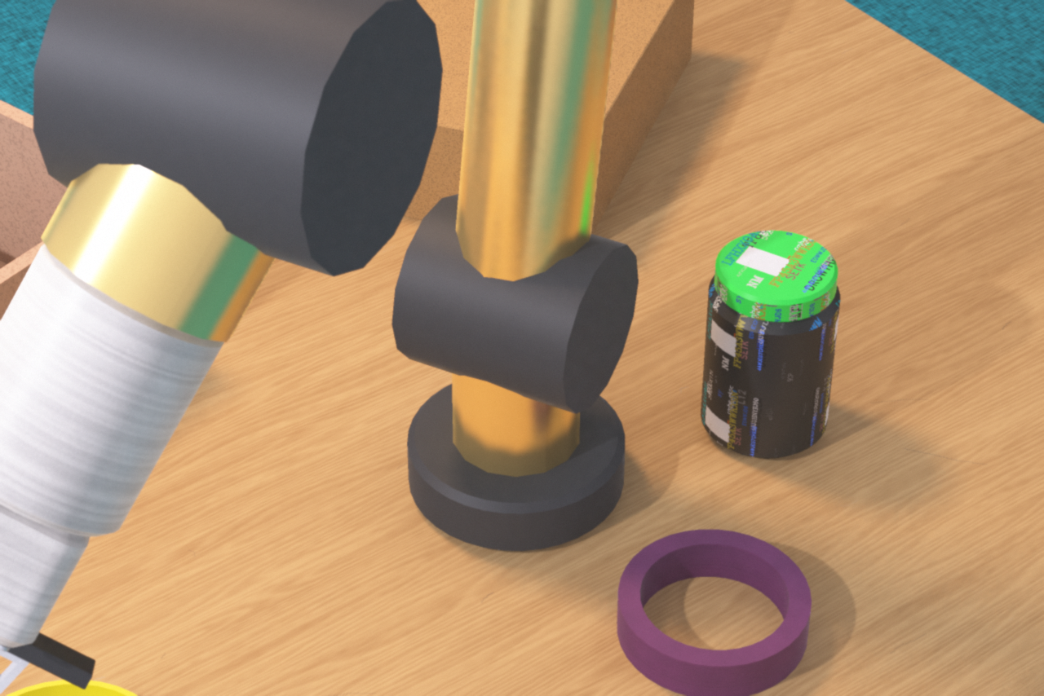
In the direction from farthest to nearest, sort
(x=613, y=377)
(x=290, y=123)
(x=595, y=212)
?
(x=595, y=212), (x=613, y=377), (x=290, y=123)

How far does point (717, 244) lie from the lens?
4.978ft

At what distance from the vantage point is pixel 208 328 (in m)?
0.776

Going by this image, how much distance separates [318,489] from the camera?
1344mm

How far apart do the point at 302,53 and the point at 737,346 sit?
24.20 inches

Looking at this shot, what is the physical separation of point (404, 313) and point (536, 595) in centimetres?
16.5

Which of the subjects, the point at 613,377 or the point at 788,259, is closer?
the point at 788,259

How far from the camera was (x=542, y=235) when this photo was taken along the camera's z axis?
121.4cm

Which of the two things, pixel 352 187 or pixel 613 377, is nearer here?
pixel 352 187

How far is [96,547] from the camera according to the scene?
1.308 metres

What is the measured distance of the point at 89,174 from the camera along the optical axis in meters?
0.771

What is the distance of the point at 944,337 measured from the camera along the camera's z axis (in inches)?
56.98

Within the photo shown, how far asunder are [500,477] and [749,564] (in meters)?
0.139

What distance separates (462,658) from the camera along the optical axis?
1245mm

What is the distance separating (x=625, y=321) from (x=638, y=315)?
179 mm

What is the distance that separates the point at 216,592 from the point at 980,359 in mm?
469

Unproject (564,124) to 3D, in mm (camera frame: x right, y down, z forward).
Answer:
(20, -108, 1185)

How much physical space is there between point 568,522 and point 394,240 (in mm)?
293

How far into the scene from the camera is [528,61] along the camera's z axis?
1.168 meters

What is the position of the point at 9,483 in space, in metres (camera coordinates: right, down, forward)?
(-0.161, 0.043, 0.773)

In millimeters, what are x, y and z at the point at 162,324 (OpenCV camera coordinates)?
(-113, -7, 769)

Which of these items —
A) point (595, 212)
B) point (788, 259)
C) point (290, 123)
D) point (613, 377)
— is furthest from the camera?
point (595, 212)

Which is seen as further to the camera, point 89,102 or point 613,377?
point 613,377
